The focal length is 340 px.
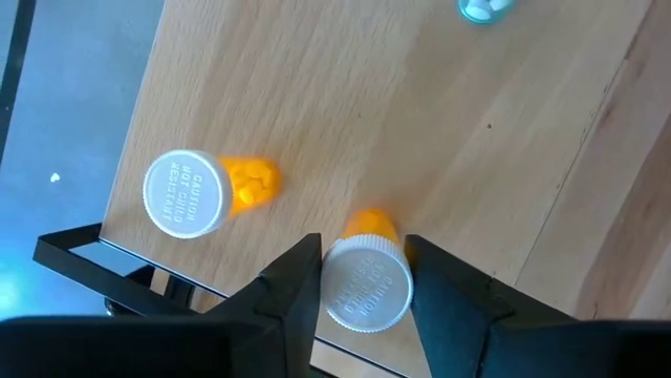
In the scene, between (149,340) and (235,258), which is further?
(235,258)

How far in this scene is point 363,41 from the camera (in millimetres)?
148

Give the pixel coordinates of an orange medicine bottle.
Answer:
(369, 227)

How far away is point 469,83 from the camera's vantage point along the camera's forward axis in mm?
143

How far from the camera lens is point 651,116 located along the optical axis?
264mm

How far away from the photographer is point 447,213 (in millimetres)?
151

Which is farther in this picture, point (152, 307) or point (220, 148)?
point (220, 148)

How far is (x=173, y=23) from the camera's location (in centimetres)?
16.1

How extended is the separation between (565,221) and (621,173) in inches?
2.19

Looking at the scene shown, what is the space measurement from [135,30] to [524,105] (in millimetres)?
1395

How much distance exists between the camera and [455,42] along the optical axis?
142mm

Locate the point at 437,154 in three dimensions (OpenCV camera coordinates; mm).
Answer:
(44, -16, 149)

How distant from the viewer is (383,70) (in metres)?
0.148

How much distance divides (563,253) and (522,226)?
0.595 ft

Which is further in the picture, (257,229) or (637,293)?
(637,293)

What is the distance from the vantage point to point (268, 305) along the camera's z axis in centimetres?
6.2

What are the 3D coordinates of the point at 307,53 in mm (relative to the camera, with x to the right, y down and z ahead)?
(-13, -62, 152)

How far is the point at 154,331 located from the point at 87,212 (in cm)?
156.9
